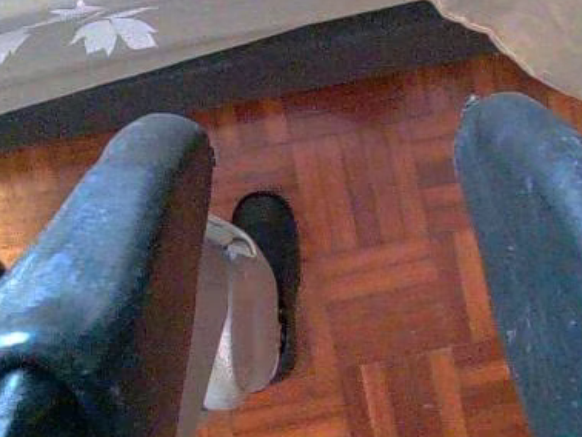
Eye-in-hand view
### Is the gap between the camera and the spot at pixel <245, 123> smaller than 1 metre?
Yes.

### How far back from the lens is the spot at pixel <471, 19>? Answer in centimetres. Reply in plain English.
From the lens, the spot at pixel <471, 19> is about 25.4 centimetres away.

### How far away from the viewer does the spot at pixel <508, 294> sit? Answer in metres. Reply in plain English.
In this image, the depth of the spot at pixel <508, 294> is roughly 0.079 metres.

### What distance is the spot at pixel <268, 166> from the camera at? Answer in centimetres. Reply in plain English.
The spot at pixel <268, 166> is at a depth of 66.8 centimetres.

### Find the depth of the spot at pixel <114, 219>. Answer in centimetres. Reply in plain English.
The depth of the spot at pixel <114, 219> is 6.6 centimetres.

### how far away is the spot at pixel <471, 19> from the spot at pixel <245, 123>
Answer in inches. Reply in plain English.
The Euclidean distance from the spot at pixel <245, 123> to the spot at pixel <471, 19> measures 17.0 inches.

